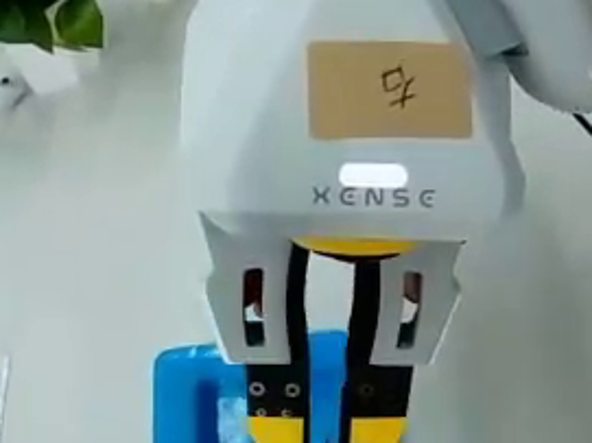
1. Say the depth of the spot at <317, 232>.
7.4 centimeters
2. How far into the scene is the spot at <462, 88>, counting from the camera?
6.8 centimeters
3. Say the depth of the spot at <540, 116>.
38.7 centimeters
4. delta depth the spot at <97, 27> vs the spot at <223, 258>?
32.6 centimeters
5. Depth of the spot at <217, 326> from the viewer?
14.8 centimeters
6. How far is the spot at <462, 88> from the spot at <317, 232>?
3.3 centimeters
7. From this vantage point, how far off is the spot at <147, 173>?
43.5 centimeters
